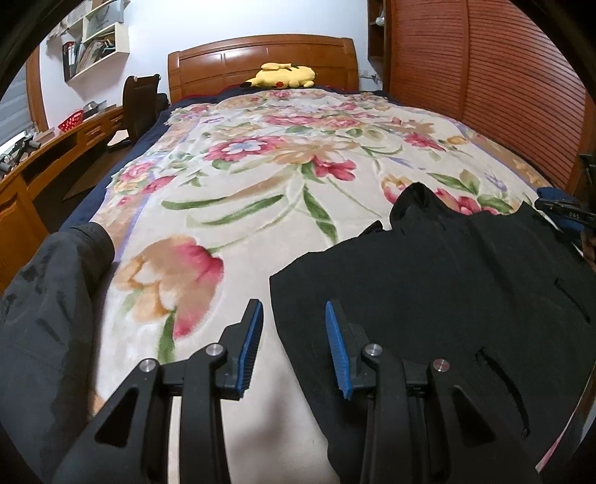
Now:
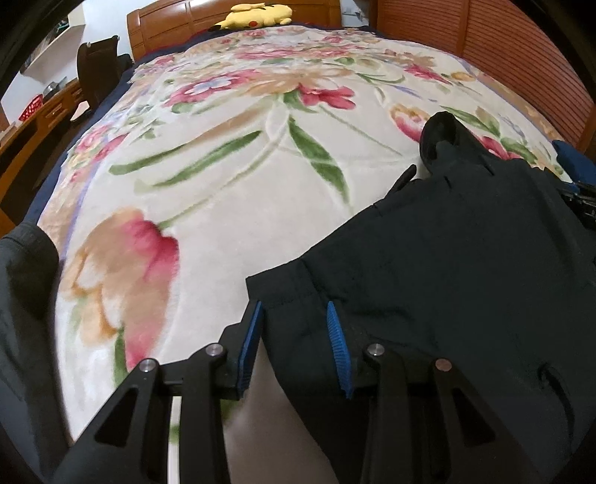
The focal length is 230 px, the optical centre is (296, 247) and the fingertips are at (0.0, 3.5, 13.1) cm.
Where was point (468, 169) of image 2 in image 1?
[423, 225]
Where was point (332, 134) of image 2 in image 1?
[333, 201]
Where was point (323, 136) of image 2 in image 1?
[326, 202]
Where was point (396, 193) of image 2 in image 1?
[365, 236]
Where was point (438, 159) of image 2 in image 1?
[403, 219]
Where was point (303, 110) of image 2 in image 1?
[314, 180]
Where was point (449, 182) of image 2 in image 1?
[403, 232]
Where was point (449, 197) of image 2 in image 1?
[406, 240]
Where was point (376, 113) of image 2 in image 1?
[370, 184]
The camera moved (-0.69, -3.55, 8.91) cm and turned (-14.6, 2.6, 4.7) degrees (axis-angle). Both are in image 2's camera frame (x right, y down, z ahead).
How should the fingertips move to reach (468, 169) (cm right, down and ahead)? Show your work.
In image 1: (423, 225)
Lens distortion: too large to triangulate
Depth by eye ≈ 13.9 cm
Right of the camera ≈ 13.9 cm
Down from the camera ≈ -6.3 cm
Offset = (right, down, depth) − fingertips = (13.9, -6.3, 13.9) − (0.0, 3.5, 13.1) = (13.9, -9.8, 0.8) cm
Between the fingers? no
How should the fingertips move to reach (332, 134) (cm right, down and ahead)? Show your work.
In image 1: (333, 201)
Lens distortion: too large to triangulate
Depth by eye ≈ 22.1 cm
Right of the camera ≈ 3.8 cm
Down from the camera ≈ -12.0 cm
Offset = (right, down, depth) − fingertips = (3.8, -12.0, 22.1) − (0.0, 3.5, 13.1) = (3.8, -15.5, 9.0) cm
Between the fingers? no
